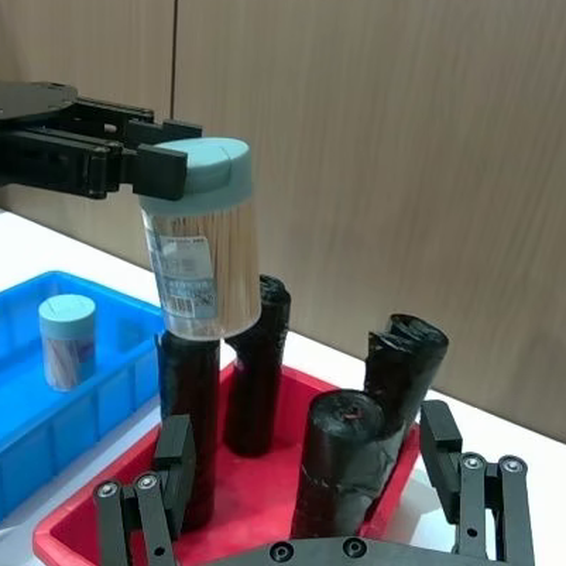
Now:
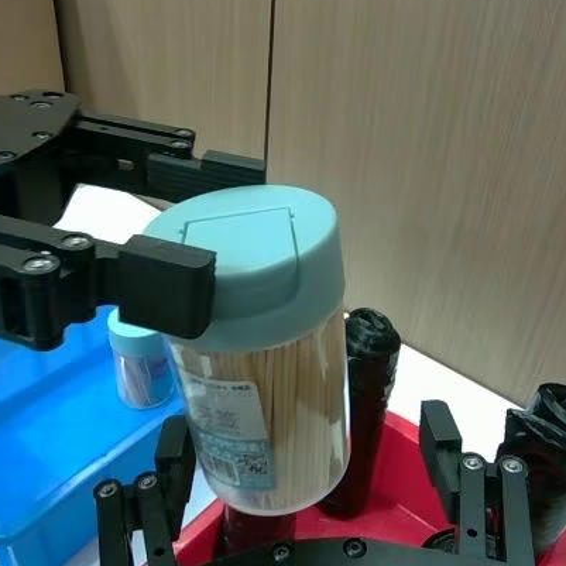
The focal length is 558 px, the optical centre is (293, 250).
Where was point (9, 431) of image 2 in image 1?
out of view
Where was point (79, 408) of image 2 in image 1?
[10, 395]
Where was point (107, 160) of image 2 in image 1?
[98, 124]
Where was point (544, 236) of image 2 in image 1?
[397, 228]
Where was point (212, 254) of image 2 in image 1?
[185, 153]
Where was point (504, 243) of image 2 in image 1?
[368, 236]
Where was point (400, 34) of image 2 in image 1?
[279, 75]
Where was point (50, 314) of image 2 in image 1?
[99, 177]
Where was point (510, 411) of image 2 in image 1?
[371, 334]
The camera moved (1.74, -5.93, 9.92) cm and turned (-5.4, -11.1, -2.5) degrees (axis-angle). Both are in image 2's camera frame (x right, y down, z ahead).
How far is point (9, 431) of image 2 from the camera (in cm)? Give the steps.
In image 1: out of view, so can't triangulate
Depth by eye ≈ 44.4 cm
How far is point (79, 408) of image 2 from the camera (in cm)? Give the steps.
In image 1: (10, 395)
Lens distortion: small
Corrected for the turn = (10, 395) rotated by (5.4, 11.1, 2.5) degrees = (135, 322)
Shift in y = 322 − 408 = -86 px
Pixels from centre = 322 − 250 = 72 px
Depth = (focal length × move down − pixels from centre × move ahead) ÷ shift = (558 × (-5.93) − 72 × 9.92) ÷ (-86) = (-3308.94 − 714.24) ÷ (-86) = -4023.18 ÷ (-86) = 46.8 cm
